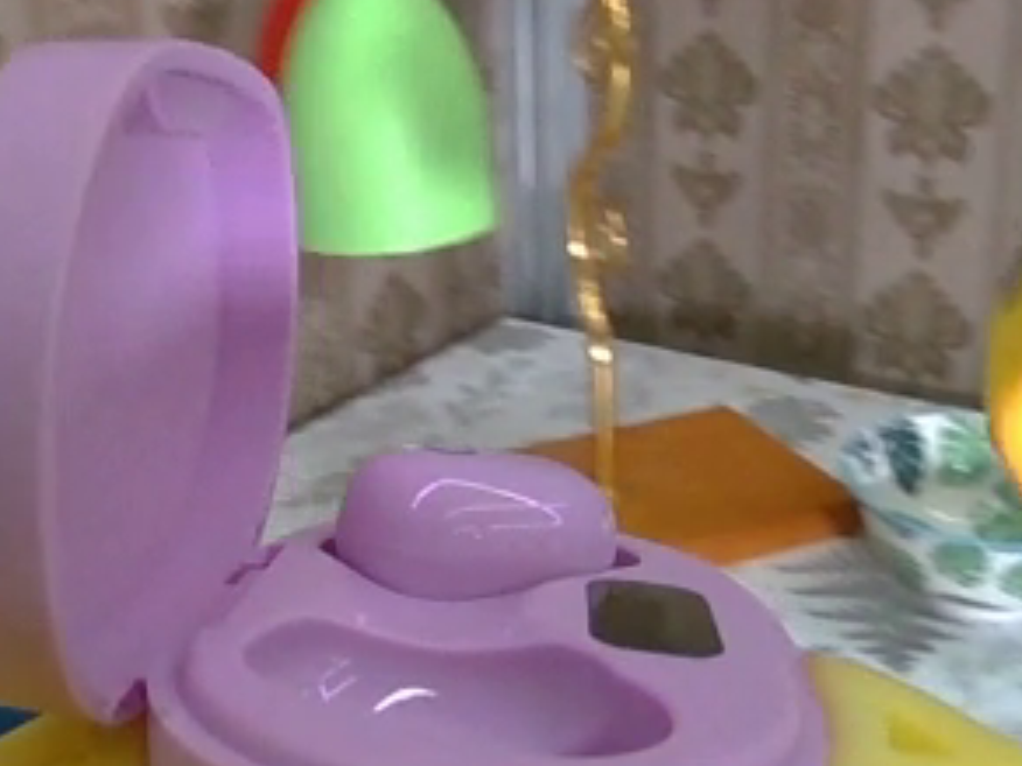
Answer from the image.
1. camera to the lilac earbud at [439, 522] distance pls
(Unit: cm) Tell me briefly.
9.3 centimeters from the camera.
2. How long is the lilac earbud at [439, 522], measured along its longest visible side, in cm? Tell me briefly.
Roughly 2.0 centimeters at its longest.
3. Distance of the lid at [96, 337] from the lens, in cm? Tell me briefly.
I'd say 8.6 centimeters.
